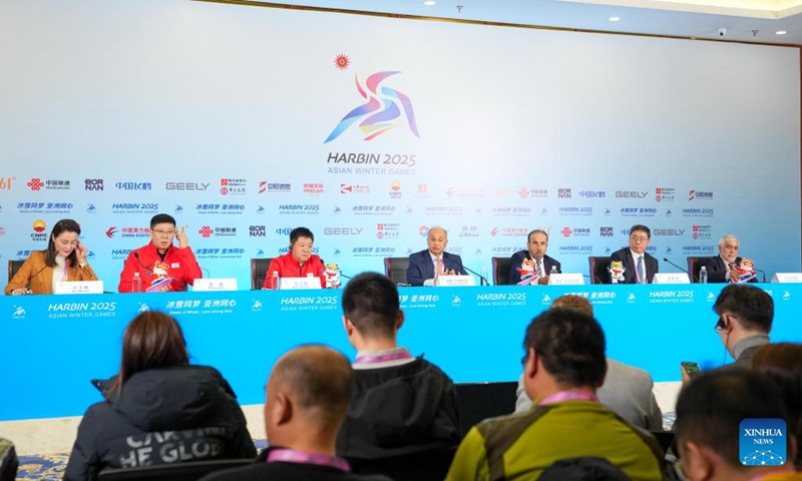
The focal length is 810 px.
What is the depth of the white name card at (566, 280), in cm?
526.6
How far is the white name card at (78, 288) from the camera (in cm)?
444.1
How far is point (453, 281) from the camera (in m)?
5.211
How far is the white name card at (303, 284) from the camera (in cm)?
487.1
